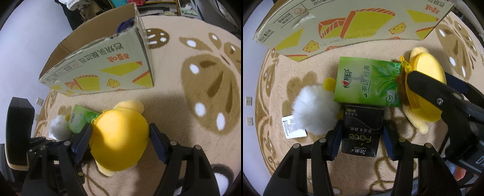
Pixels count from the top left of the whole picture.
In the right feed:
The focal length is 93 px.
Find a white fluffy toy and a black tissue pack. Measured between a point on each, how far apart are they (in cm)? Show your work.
White fluffy toy: at (315, 108), depth ≈ 8.6 cm
Black tissue pack: at (362, 129), depth ≈ 10.1 cm
Offset across the image ≈ 5.4 cm
Depth offset = 10.1 - 8.6 = 1.5 cm
Distance = √(offset across the image² + depth offset²) = √(5.4² + 1.5²) = 5.6 cm
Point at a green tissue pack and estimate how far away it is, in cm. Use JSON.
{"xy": [367, 82], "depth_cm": 9.5}
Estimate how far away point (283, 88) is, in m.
0.13
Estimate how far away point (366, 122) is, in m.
0.10
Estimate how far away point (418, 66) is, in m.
0.08
